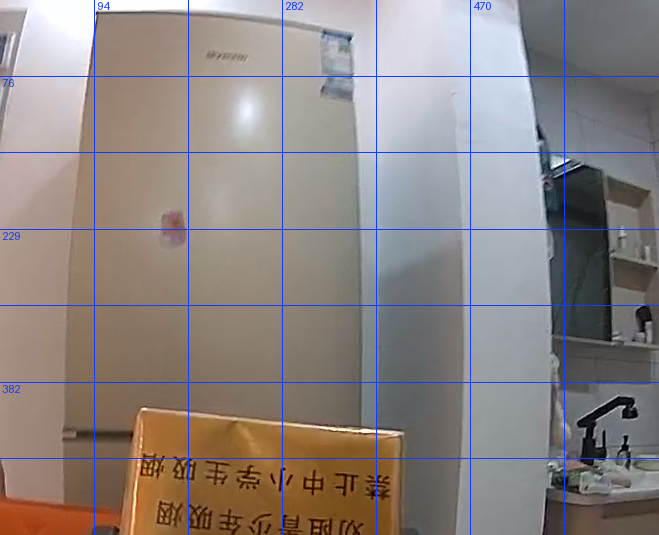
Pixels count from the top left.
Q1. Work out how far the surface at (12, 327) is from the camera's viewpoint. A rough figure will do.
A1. Around 133 cm

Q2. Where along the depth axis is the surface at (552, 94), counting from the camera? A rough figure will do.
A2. Around 206 cm

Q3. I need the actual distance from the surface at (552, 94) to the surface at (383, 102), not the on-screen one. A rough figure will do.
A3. Around 76 cm

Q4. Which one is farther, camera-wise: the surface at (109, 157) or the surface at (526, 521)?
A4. The surface at (526, 521)

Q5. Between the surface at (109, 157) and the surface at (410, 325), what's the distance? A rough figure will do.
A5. Around 82 cm

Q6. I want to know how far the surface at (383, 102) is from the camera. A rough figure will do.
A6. Around 172 cm

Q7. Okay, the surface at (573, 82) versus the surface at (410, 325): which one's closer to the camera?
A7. The surface at (410, 325)

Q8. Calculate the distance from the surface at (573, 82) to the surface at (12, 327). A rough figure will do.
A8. Around 207 cm

